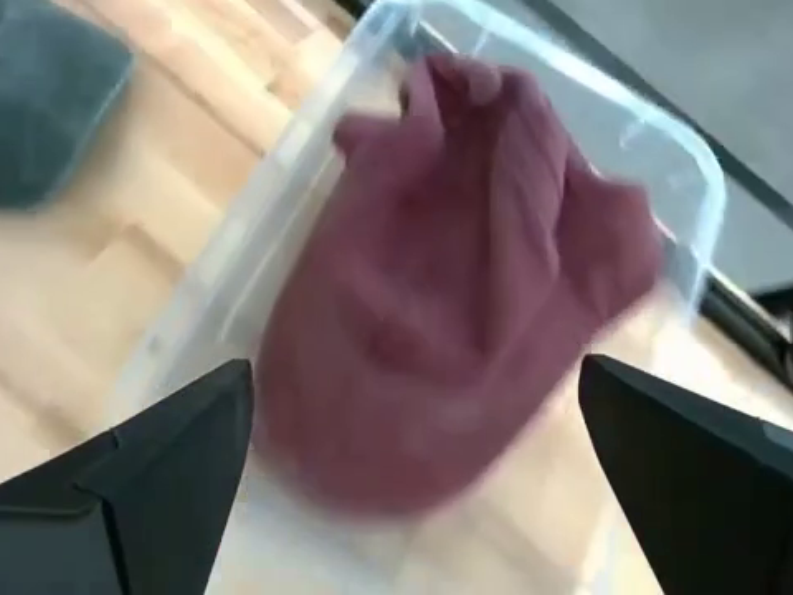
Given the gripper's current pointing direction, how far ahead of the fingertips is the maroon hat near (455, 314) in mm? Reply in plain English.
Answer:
Measured along the approach axis, the fingertips are short of the maroon hat near (455, 314) by 131 mm.
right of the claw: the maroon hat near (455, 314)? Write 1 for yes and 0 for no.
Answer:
1
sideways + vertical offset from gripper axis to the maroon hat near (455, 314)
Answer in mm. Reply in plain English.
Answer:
The alignment correction needed for the maroon hat near (455, 314) in the tool frame is 24 mm to the right and 39 mm down.
